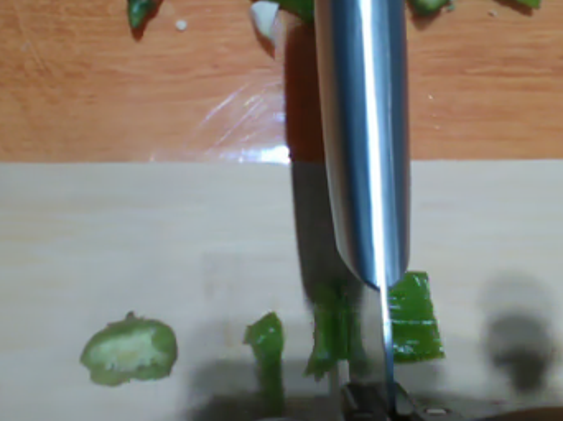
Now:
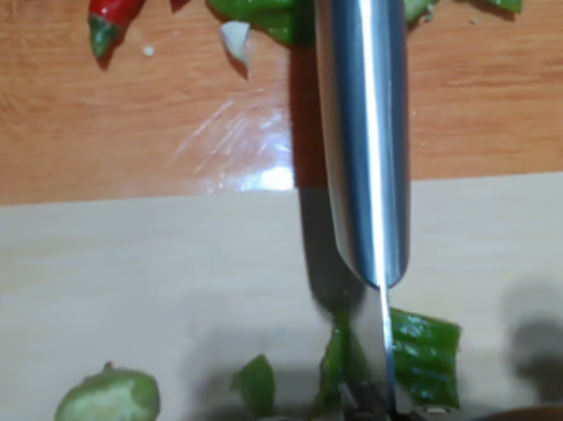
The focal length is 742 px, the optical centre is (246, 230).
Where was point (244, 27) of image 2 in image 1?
[273, 7]
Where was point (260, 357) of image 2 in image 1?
[271, 315]
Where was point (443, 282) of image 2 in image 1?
[446, 259]
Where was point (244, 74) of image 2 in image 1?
[271, 52]
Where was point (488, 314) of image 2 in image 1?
[481, 290]
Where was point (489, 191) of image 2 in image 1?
[495, 176]
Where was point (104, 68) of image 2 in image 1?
[138, 39]
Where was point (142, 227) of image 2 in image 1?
[166, 192]
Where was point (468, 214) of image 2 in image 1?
[474, 197]
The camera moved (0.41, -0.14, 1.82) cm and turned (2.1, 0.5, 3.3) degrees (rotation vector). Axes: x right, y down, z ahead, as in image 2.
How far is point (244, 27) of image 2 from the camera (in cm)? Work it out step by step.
Same point in image 1: (273, 7)
Lens distortion: small
Corrected for the turn = (273, 7) rotated by (-2.1, -0.5, -3.3) degrees = (254, 35)
Parallax in x = 254 - 244 = 10 px
Pixels from centre = 254 - 246 = 8 px
Depth = (focal length · move right - pixels from centre · move ahead) / parallax = (742 · 0.41 - 8 · 1.82) / 10 = (304.22 - 14.56) / 10 = 289.66 / 10 = 29.0 cm
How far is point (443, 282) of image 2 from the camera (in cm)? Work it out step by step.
Same point in image 1: (446, 259)
Lens distortion: small
Corrected for the turn = (446, 259) rotated by (-2.1, -0.5, -3.3) degrees = (442, 275)
Parallax in y = 275 - 282 = -7 px, too small to triangulate
Estimated depth ≈ 27.6 cm
